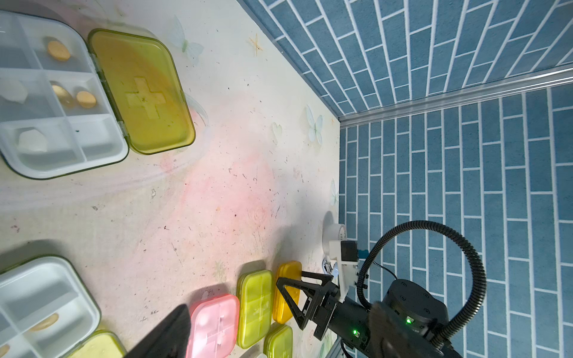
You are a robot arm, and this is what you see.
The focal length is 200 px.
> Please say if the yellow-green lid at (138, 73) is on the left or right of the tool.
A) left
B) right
A
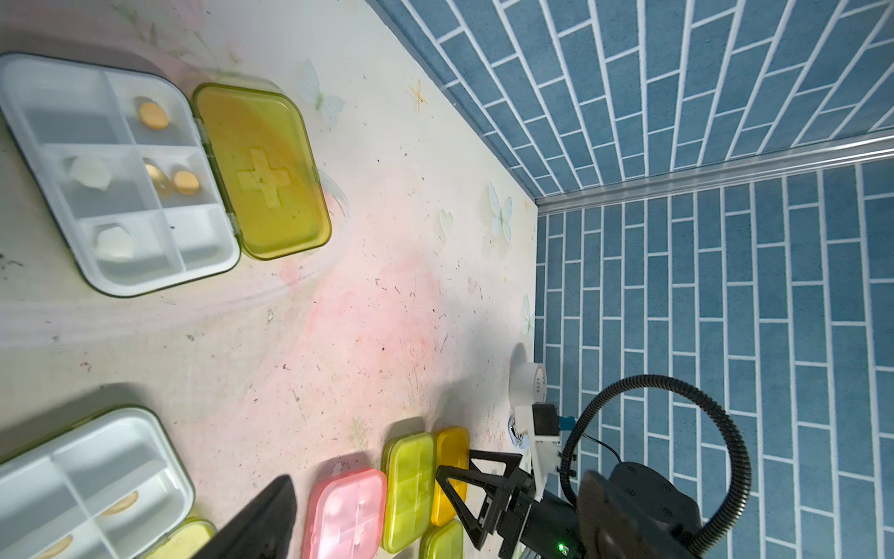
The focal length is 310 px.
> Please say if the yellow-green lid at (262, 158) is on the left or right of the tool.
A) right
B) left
B
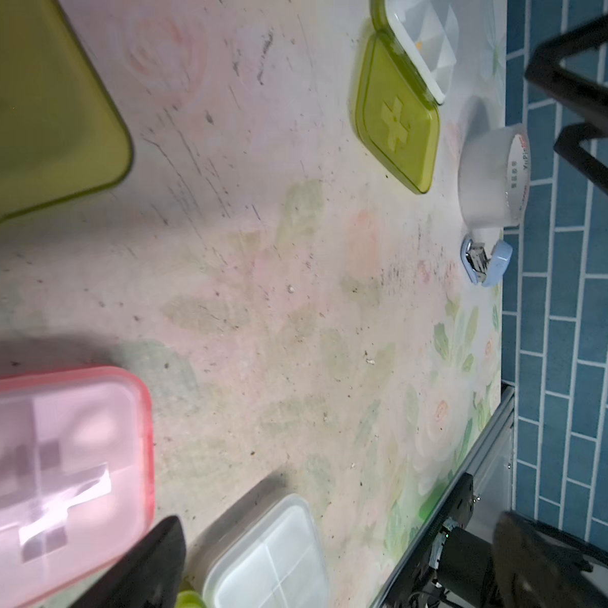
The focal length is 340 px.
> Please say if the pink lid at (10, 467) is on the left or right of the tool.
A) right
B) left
B
